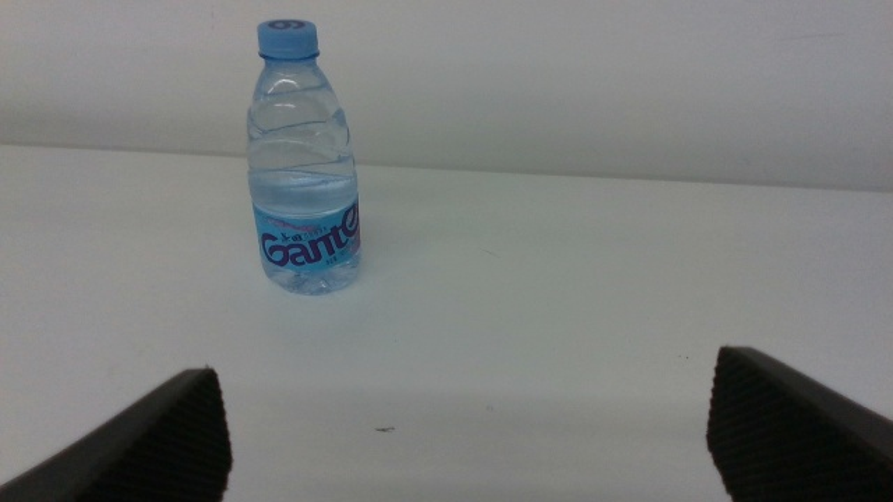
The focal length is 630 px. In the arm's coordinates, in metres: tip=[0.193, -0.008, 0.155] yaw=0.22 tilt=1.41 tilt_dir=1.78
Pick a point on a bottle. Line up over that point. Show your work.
Bottle: pixel (302, 173)
Spot straight below the gripper: below the image
Offset right in the image ≈ -0.085 m
Offset up in the image ≈ 0.255 m
Image right, in the arm's axes = (cos(yaw), sin(yaw)) = (cos(0.22), sin(0.22)) = (0.976, 0.218)
Image up, in the arm's axes = (-sin(yaw), cos(yaw)) = (-0.218, 0.976)
Move = offset right * image right + offset up * image up = -0.085 * (0.976, 0.218) + 0.255 * (-0.218, 0.976) = (-0.139, 0.230) m
New position = tip + move = (0.193, -0.008) + (-0.139, 0.230) = (0.054, 0.222) m
Distance to move = sqrt((-0.139)^2 + 0.230^2) = 0.269 m
Lined up already (within 0.02 m)? 0.269 >= 0.02, so no
